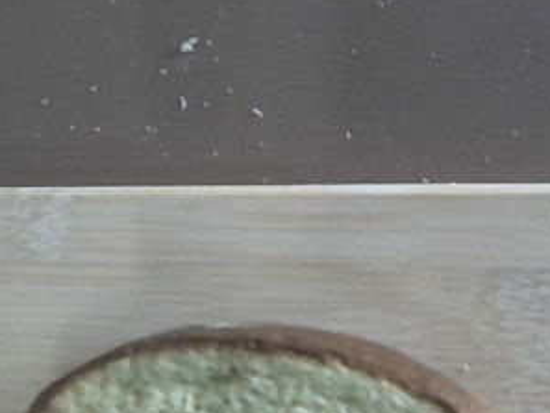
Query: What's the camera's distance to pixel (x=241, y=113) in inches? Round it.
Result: 8 inches.
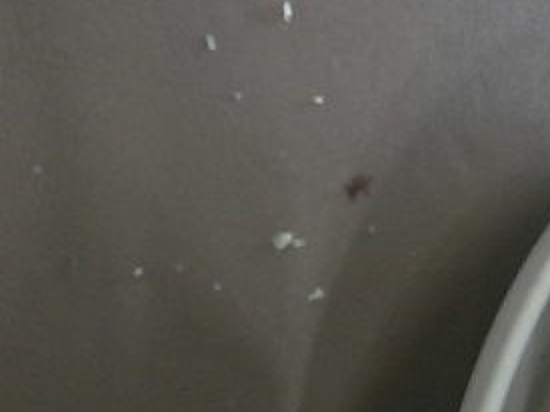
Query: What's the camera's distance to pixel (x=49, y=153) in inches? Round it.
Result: 6 inches.
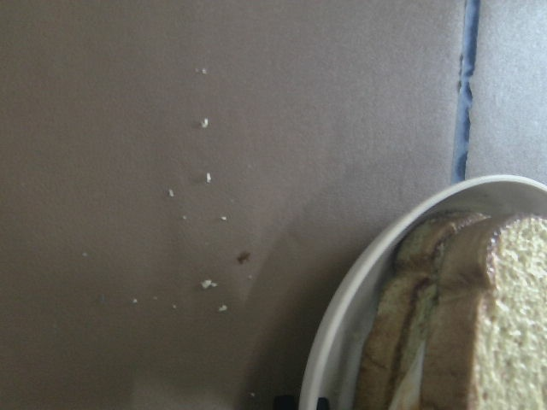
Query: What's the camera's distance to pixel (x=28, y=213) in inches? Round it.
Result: 5 inches.
